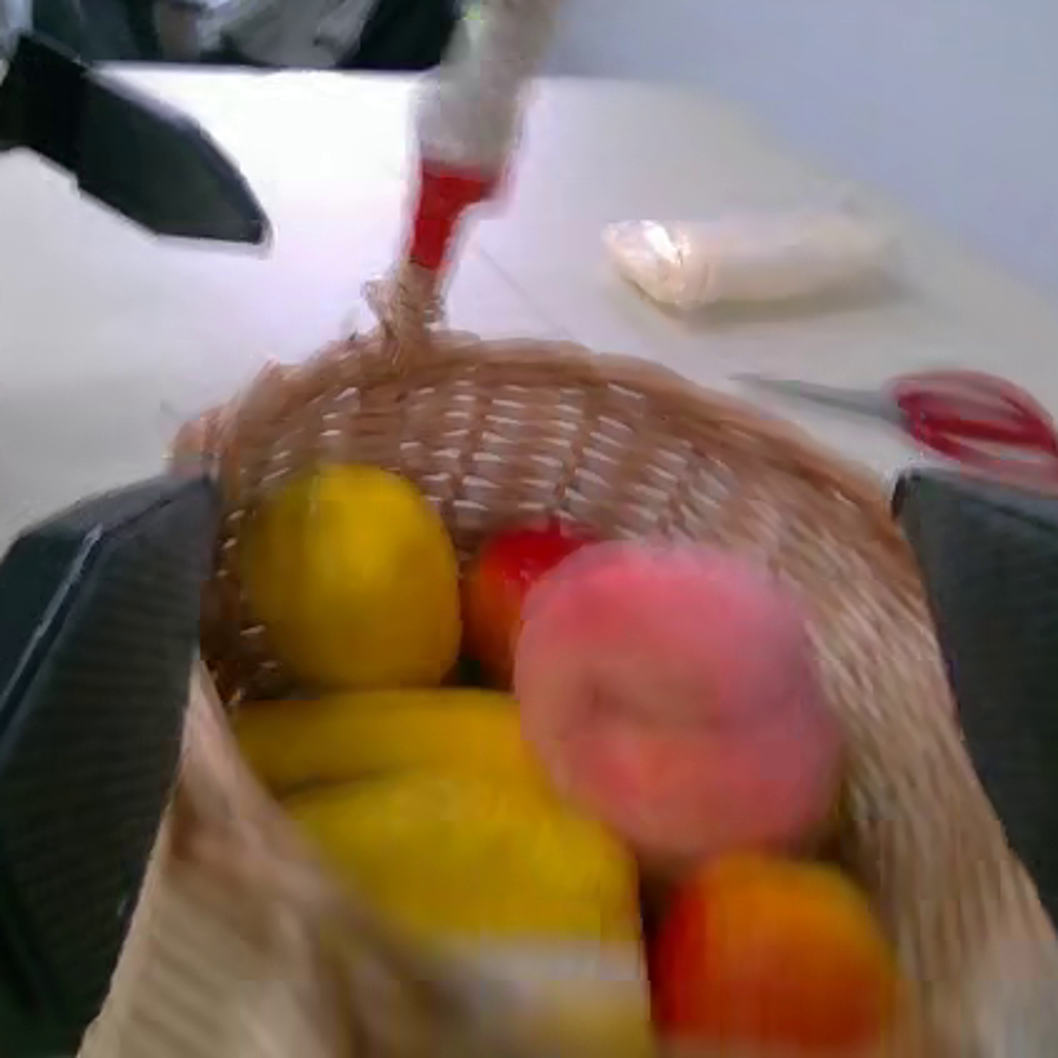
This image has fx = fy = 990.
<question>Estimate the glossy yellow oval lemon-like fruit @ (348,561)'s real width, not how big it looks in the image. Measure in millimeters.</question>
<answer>52 mm</answer>
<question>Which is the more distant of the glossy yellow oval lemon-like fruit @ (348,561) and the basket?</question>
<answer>the glossy yellow oval lemon-like fruit</answer>
